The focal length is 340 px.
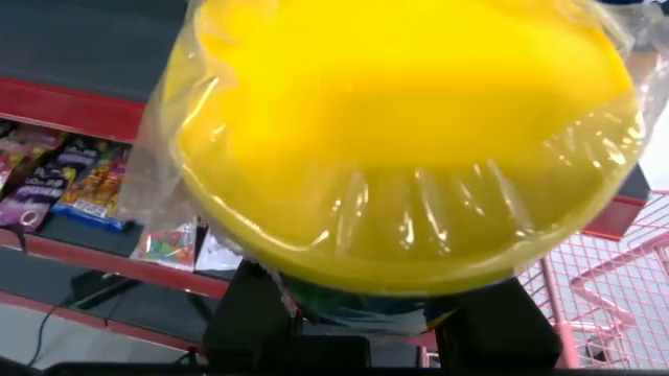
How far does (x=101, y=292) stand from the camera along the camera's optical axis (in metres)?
0.980

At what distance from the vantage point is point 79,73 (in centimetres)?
33.0

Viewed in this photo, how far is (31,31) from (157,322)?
0.815 m

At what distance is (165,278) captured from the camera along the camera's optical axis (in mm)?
652

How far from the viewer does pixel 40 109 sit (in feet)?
1.066

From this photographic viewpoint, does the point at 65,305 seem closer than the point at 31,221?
No

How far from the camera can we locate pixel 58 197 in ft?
2.303

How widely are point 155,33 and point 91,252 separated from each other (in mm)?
477

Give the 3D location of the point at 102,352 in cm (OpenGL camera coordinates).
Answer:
(-68.0, -48.6, -101.5)

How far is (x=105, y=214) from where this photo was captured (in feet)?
2.189

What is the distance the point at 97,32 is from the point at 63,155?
1.755 feet

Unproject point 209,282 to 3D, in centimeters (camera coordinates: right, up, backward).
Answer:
(-22.9, -17.5, -63.5)

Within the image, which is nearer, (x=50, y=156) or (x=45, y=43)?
(x=45, y=43)

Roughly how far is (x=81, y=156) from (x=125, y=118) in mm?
597

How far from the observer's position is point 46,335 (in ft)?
3.388

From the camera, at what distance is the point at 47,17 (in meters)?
0.404

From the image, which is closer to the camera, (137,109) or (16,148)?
(137,109)
